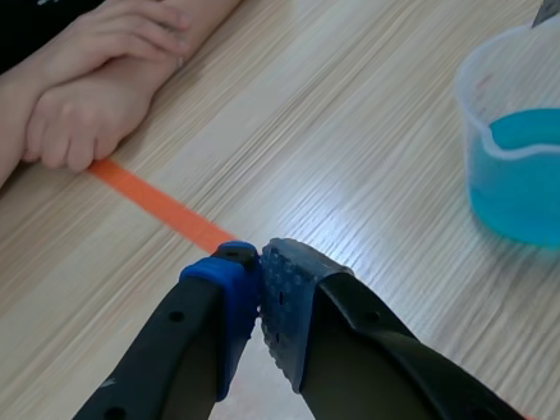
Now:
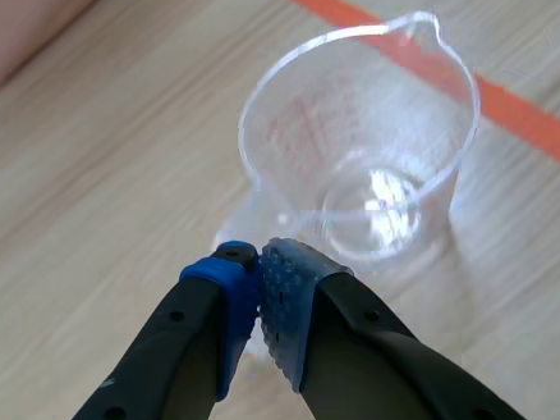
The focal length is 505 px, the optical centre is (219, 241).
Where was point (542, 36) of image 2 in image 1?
[419, 270]
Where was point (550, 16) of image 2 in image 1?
[421, 247]
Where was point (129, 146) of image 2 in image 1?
[9, 415]
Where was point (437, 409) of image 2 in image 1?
on the gripper
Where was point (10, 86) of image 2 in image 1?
out of view
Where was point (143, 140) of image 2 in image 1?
[25, 406]
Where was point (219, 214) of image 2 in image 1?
out of view
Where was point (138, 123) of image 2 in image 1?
[19, 384]
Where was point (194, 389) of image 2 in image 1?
on the gripper
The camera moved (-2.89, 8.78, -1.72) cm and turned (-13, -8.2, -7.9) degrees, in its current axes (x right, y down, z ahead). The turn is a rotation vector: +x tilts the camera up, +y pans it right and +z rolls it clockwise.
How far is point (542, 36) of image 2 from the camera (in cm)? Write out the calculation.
Match in image 1: (419, 270)
Lens distortion: small
With the camera's turn undone = (419, 270) rotated by (13, 8.2, 7.9) degrees = (512, 188)
Parallax in y = 188 − 36 = 152 px
Pixels from centre = 188 − 241 = -53 px
Depth = (focal length × move down − pixels from centre × move ahead) / parallax = (505 × 8.78 − (-53) × (-1.72)) / 152 = (4433.9 − 91.16) / 152 = 4342.74 / 152 = 28.6 cm
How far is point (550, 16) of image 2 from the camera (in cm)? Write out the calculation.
Match in image 1: (421, 247)
Lens distortion: small
With the camera's turn undone = (421, 247) rotated by (13, 8.2, 7.9) degrees = (520, 163)
Parallax in y = 163 − 16 = 147 px
Pixels from centre = 163 − 241 = -78 px
Depth = (focal length × move down − pixels from centre × move ahead) / parallax = (505 × 8.78 − (-78) × (-1.72)) / 147 = (4433.9 − 134.16) / 147 = 4299.74 / 147 = 29.2 cm
